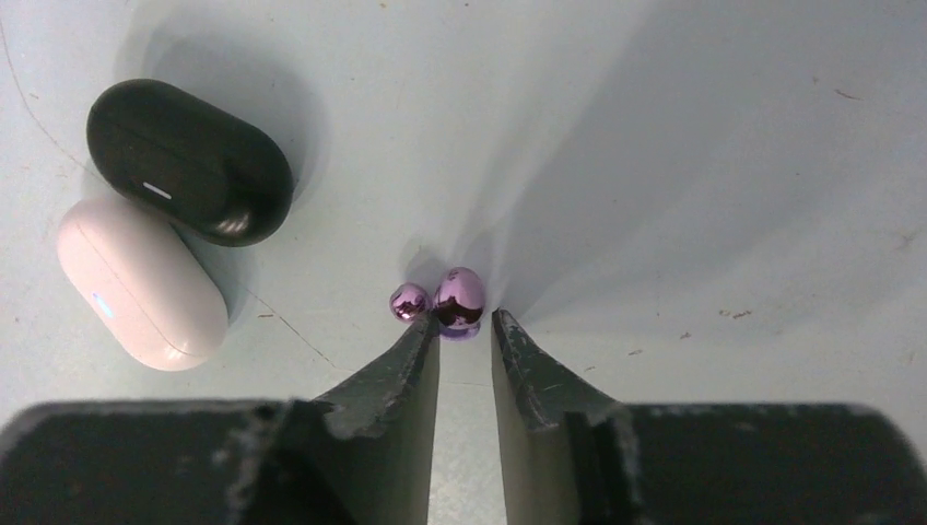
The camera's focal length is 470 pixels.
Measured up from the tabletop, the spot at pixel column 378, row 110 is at 0 cm.
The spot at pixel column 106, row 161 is 2 cm above the tabletop.
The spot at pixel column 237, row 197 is 2 cm above the tabletop.
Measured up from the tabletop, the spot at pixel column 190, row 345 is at 2 cm.
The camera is 14 cm above the tabletop.
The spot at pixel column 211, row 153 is 2 cm above the tabletop.
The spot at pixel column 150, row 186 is 2 cm above the tabletop.
